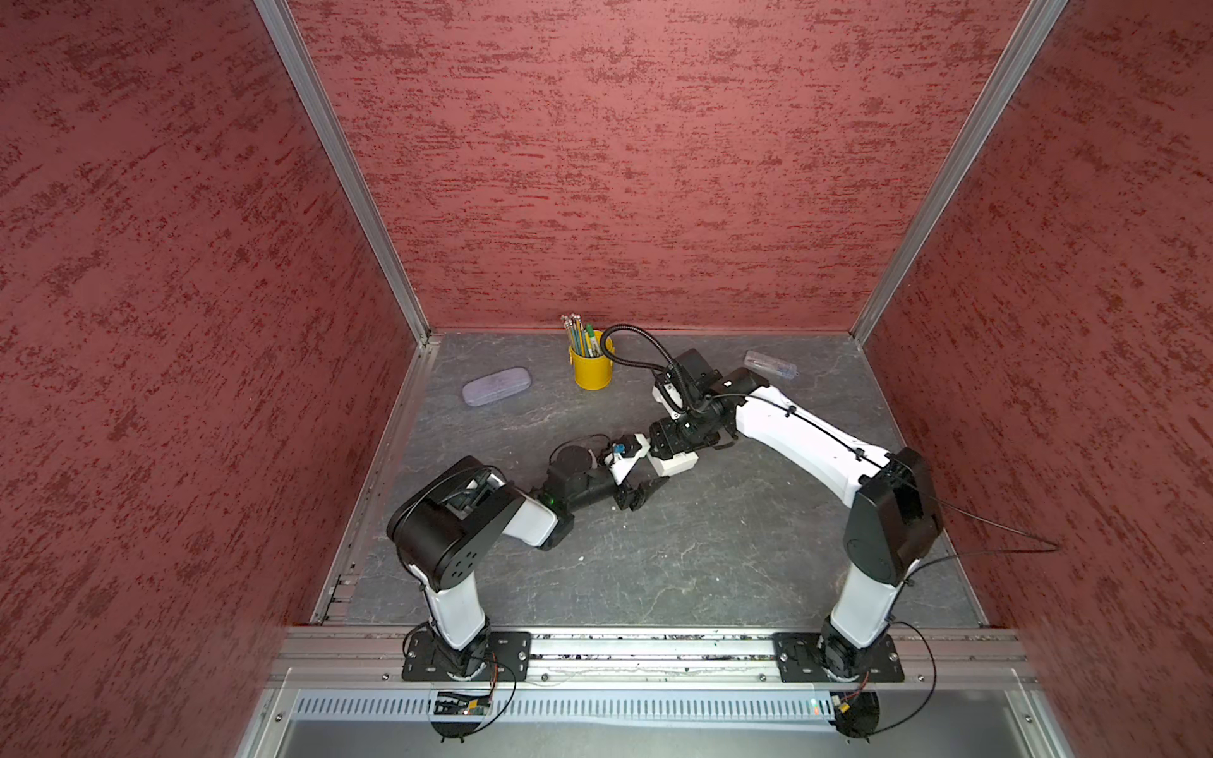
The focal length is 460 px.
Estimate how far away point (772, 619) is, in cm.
80.0
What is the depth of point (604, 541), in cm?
88.4
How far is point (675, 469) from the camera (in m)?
0.831
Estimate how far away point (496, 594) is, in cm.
82.5
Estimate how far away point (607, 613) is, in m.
0.803
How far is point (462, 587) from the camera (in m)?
0.564
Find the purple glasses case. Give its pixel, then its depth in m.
(484, 388), 1.074 m
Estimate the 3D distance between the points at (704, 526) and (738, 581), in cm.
11.4
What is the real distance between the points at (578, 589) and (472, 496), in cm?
37.5
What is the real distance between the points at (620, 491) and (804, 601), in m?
0.387
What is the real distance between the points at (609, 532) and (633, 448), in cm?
24.1
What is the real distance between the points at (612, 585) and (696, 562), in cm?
16.2
